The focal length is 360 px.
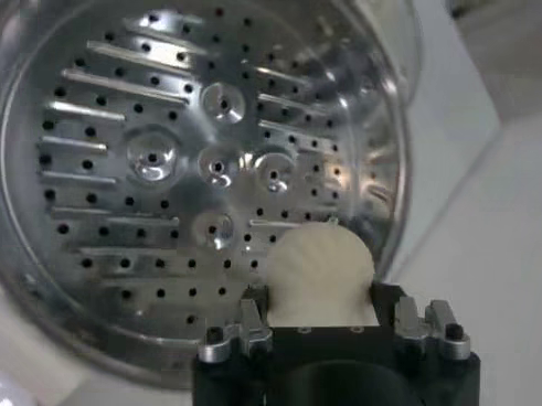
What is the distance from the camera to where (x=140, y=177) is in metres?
0.284

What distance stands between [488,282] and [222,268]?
0.368 m

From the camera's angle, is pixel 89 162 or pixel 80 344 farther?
pixel 89 162

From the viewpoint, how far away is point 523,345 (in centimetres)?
37.2

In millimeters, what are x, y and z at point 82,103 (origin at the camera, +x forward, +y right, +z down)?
(265, -130, -69)

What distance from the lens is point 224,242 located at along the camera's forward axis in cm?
31.2

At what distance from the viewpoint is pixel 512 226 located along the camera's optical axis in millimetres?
503

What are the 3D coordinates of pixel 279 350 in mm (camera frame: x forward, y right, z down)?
(148, 4, 60)

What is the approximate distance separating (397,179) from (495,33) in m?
1.063

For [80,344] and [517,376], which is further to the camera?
[517,376]

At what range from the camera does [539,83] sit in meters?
0.726

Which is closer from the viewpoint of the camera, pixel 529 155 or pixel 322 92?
pixel 322 92

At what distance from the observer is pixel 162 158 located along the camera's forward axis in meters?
0.289

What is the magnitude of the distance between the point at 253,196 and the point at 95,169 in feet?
0.400

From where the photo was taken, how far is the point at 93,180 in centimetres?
27.0

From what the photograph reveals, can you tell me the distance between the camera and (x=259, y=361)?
14.5cm

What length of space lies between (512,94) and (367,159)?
25.29 inches

